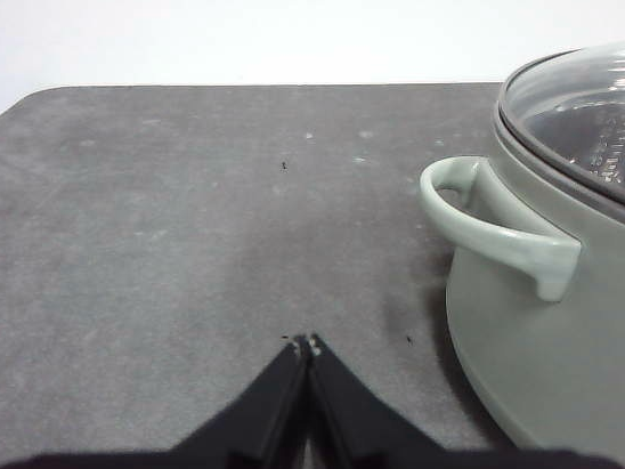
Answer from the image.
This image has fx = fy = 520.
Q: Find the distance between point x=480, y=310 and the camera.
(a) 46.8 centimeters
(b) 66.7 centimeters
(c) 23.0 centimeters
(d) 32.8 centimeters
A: c
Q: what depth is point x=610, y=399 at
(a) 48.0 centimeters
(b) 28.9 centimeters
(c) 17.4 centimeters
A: c
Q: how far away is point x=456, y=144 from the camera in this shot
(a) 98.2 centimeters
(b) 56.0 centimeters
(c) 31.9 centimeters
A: b
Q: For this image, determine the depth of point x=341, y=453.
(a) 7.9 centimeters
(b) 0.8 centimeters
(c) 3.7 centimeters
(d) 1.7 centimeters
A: a
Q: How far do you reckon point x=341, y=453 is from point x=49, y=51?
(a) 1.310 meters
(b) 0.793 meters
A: b
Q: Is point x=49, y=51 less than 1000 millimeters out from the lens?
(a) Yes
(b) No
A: a
